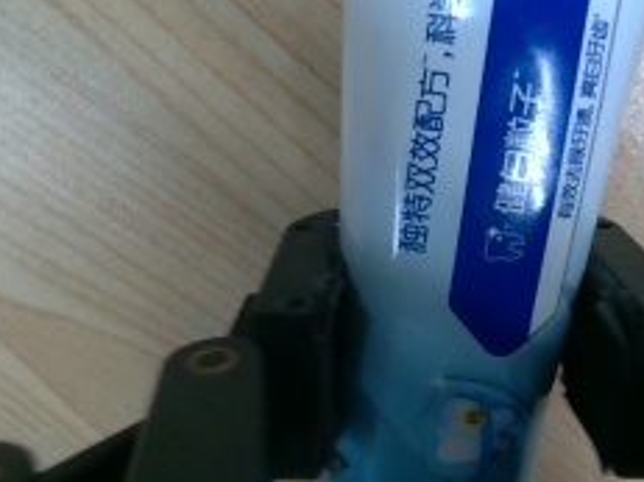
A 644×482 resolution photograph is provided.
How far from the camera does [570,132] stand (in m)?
0.061

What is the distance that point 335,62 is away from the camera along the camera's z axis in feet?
0.330

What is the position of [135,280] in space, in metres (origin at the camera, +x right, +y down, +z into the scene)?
(-0.035, 0.007, 0.120)

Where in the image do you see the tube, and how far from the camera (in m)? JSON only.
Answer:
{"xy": [475, 154], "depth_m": 0.062}

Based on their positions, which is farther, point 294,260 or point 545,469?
point 545,469

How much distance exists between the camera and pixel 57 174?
0.115 metres

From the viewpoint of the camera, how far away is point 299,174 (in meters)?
0.108

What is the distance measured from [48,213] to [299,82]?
53 mm

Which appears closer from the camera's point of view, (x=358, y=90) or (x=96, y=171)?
(x=358, y=90)

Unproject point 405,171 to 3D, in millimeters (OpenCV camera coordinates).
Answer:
(9, -8, 65)

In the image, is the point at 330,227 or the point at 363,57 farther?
the point at 330,227

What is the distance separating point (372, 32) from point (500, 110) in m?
0.016

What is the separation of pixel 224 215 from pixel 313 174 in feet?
0.060

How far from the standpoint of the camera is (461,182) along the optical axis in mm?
64

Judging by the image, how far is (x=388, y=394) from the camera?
0.240 ft

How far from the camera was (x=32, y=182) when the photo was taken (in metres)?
0.117

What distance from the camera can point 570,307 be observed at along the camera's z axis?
0.232 ft
